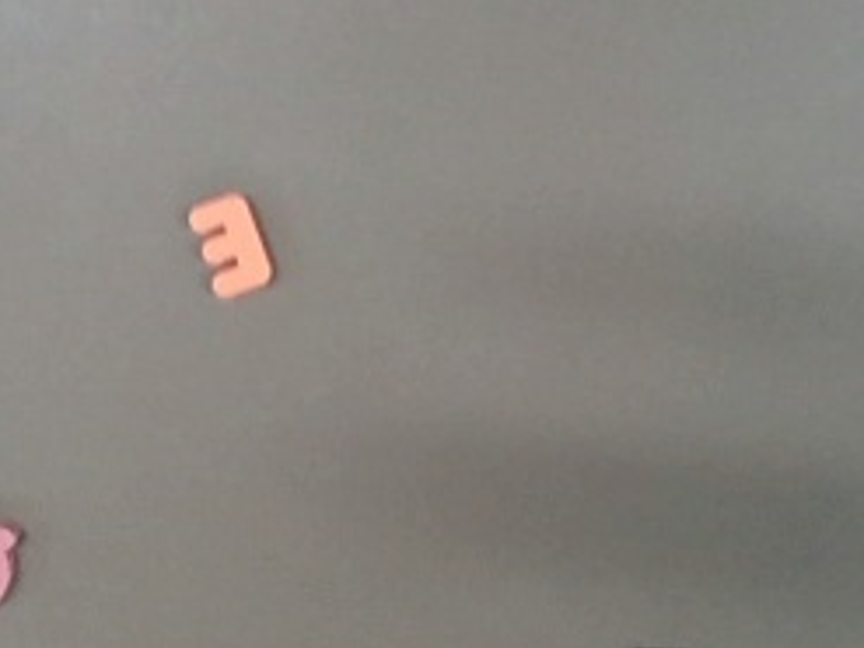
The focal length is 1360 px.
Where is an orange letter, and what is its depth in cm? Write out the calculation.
Position in the image: (229, 236)
Opposite edges: (217, 202), (246, 291)
Size in pixels = sqrt((246 - 217)^2 + (291 - 202)^2) = 94 px
True size ≈ 3.2 cm
Distance = focal length * true size / size in pixels = 1360 * 3.2 / 94 = 46.3 cm
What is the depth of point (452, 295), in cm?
46.2
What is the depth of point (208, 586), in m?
0.476
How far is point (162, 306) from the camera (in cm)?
46.7
